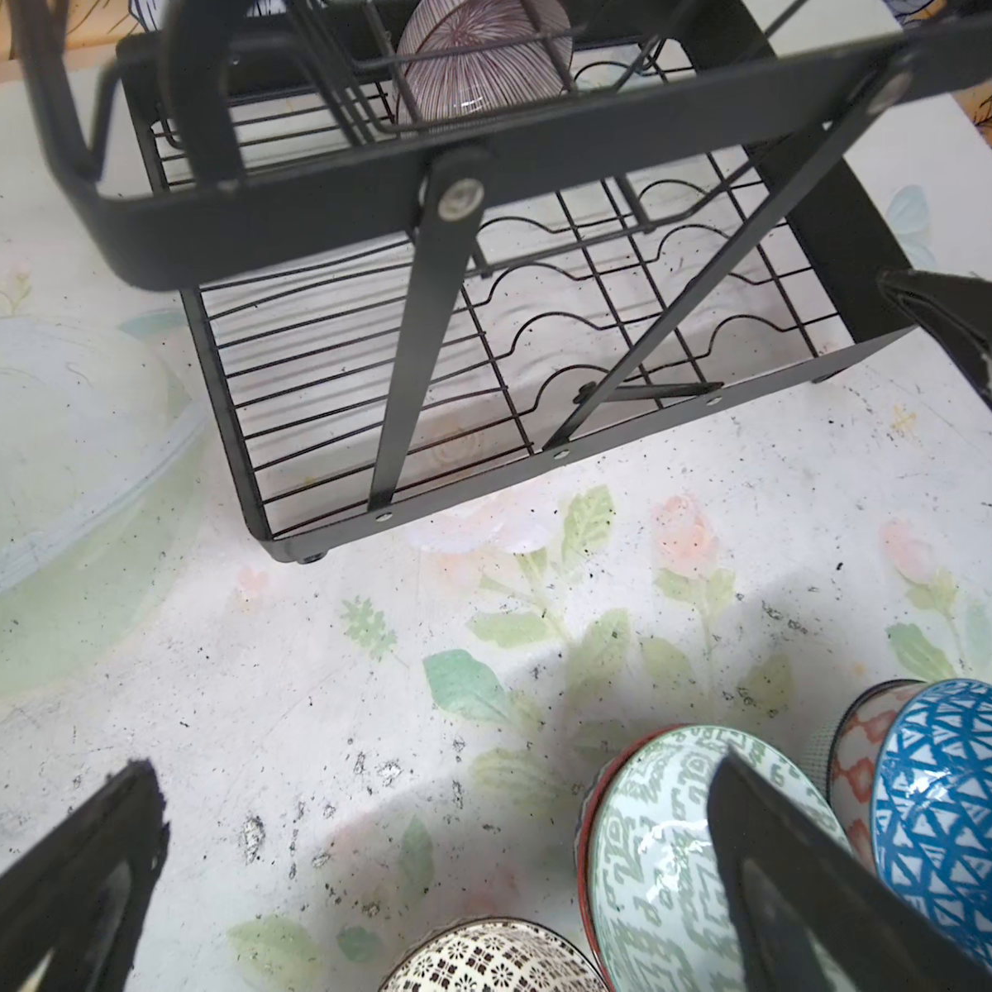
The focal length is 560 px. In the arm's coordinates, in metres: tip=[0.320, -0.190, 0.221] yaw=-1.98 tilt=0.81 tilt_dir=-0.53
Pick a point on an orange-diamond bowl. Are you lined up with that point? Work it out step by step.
Orange-diamond bowl: pixel (857, 760)
Where the gripper would land if lowered vertically: (379, 723)
Offset right in the image ≈ 0.212 m
Offset up in the image ≈ -0.013 m
Image right, in the arm's axes = (cos(yaw), sin(yaw)) = (cos(-1.98), sin(-1.98)) = (-0.398, -0.917)
Image up, in the arm's axes = (-sin(yaw), cos(yaw)) = (0.917, -0.398)
Move = offset right · image right + offset up · image up = 0.212 · (-0.398, -0.917) + (-0.013) · (0.917, -0.398) = (-0.096, -0.189) m
Target = tip + move = (0.320, -0.190) + (-0.096, -0.189) = (0.224, -0.379) m
Length of the move = √((-0.096)² + (-0.189)²) = 0.212 m
Lined up (within 0.02 m)? 0.212 ≥ 0.02, so no
